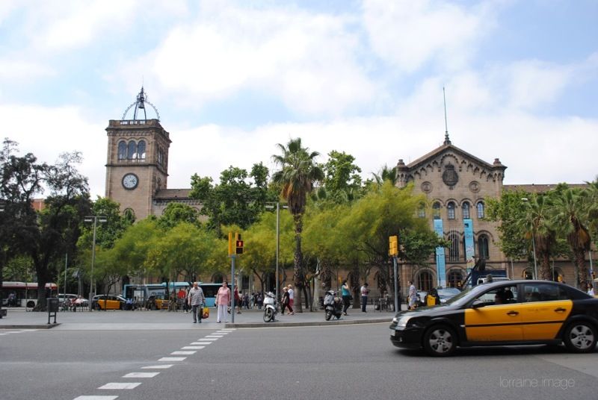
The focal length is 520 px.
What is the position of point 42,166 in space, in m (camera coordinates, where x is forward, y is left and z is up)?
(38.00, 18.76, 2.49)

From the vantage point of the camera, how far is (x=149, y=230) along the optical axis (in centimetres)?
4550

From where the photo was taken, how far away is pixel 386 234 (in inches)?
1233

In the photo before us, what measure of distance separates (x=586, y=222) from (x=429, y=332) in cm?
2756

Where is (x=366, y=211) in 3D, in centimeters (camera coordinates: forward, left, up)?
(3038, -396, -68)

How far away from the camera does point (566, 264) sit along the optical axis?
57719 mm

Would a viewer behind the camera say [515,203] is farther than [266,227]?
Yes

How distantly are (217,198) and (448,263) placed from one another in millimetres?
26305

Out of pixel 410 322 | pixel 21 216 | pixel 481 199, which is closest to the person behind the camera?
pixel 410 322

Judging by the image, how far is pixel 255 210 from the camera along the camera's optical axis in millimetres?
50500

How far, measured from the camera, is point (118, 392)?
6922 millimetres

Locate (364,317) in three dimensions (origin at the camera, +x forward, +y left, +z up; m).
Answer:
(22.73, -2.87, -5.16)

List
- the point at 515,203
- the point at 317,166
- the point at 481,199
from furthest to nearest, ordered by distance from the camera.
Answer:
the point at 481,199 → the point at 515,203 → the point at 317,166

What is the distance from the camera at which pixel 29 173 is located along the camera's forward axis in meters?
37.5

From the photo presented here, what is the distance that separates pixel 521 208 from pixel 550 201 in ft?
25.1

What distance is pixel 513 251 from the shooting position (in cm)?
5059

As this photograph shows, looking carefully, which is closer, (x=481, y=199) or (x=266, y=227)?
(x=266, y=227)

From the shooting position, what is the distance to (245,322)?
65.1 feet

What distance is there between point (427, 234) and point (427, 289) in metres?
17.7

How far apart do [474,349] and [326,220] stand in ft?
74.9

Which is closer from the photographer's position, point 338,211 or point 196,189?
point 338,211

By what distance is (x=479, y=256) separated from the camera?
56.9 metres

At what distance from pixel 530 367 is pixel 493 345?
1.38 metres
